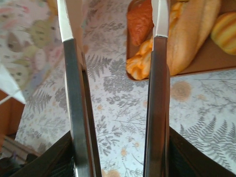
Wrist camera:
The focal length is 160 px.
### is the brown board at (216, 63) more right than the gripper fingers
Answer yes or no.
Yes

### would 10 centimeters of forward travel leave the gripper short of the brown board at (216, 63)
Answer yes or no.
Yes

